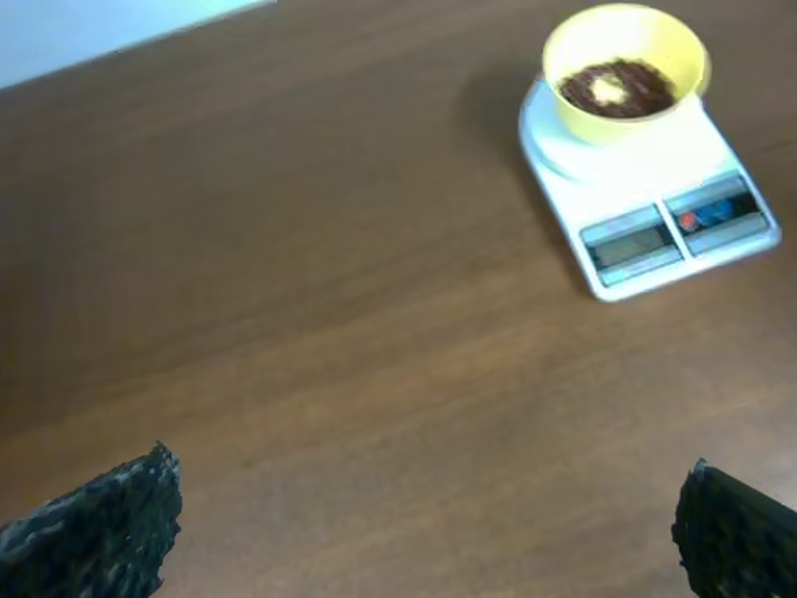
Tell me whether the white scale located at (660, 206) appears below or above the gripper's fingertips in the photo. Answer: Above.
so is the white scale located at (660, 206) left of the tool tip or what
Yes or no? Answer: No
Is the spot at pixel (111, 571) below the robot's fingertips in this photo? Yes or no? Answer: Yes.
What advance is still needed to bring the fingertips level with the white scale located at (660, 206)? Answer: Approx. 13.7 in.
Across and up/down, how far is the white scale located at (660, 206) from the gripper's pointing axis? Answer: Right: 7.0 in; down: 2.0 in.
